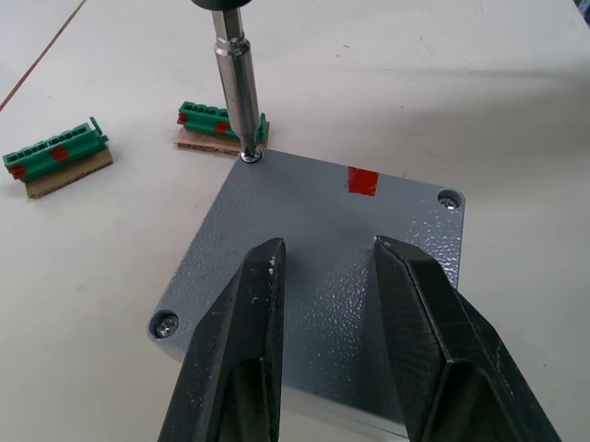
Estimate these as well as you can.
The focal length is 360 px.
(1) Say which is more distant from the camera: the lid at [313, 276] or the spot at [171, 123].
Solution: The spot at [171, 123]
(2) Say which is more distant from the camera: the spot at [2, 296] or the spot at [489, 382].
Solution: The spot at [2, 296]
(3) Say which is more distant from the camera: the spot at [242, 36] or the spot at [92, 302].
Solution: The spot at [92, 302]
(4) What's the 3D distance the lid at [313, 276] to the spot at [92, 302]? Roughly is fine. Write numbers in words.
Solution: Eleven centimetres
(5) Measure the spot at [242, 36] to the spot at [171, 123], straight line. Roughly is fine. Write numbers in words.
Solution: Fourteen centimetres
(6) For the log: distance between the spot at [409, 359] and the spot at [245, 40]? Roughly is fine. Write numbers in words.
Solution: Eight centimetres
(7) Tell me the distance between the camera and the spot at [409, 359]. Roughly is fine. Write numbers in words.
Solution: Seven centimetres
